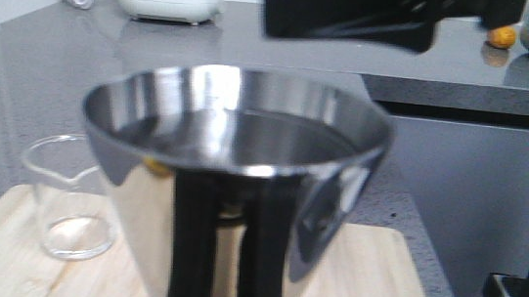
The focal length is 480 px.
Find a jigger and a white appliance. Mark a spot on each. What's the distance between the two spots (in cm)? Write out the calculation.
Jigger: at (237, 168), depth ≈ 5.8 cm
White appliance: at (171, 0), depth ≈ 91.8 cm
Gap across the image ≈ 37.6 cm
Depth gap = 91.8 - 5.8 = 86.0 cm
Distance = √(gap across the image² + depth gap²) = √(37.6² + 86.0²) = 93.9 cm
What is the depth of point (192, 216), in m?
0.06
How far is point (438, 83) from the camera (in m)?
0.74
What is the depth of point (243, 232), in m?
0.06
